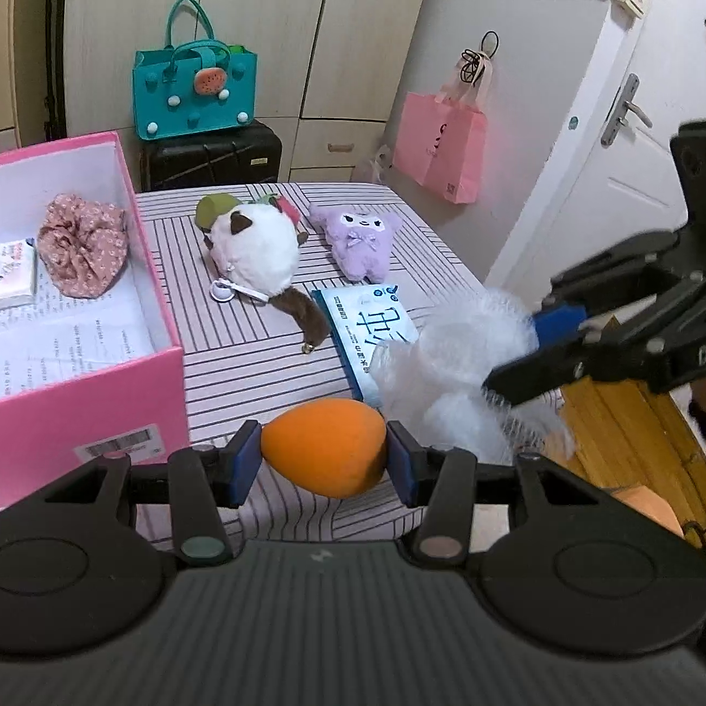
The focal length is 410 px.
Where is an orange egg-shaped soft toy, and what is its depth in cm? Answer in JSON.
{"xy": [328, 447], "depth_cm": 13.1}
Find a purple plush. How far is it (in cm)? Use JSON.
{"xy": [361, 239], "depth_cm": 39.0}
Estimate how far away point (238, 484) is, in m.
0.10
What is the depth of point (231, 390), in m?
0.28
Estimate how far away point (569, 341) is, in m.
0.12
